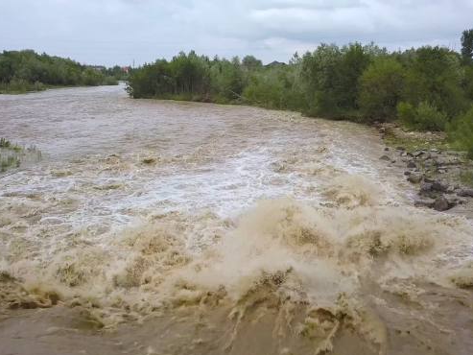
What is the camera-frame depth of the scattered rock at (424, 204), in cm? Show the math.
Edge pixels: (413, 203), (433, 204)
Real span across the line of sight ≈ 35.4 cm
Span in pixels = √((433 − 413)² + (204 − 203)²) = 20 px
Focal length ≈ 440 px
Depth = focal length × real span / span in pixels = 440 × 35.4 / 20 = 778.8 cm
